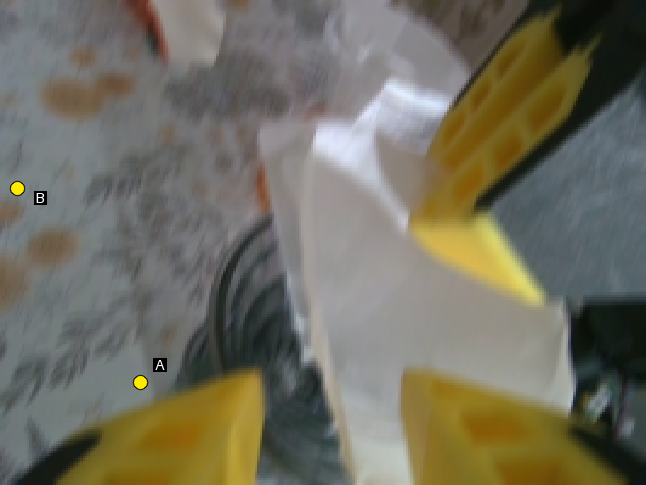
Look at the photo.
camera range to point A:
24.8 cm
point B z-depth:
27.3 cm
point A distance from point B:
16.2 cm
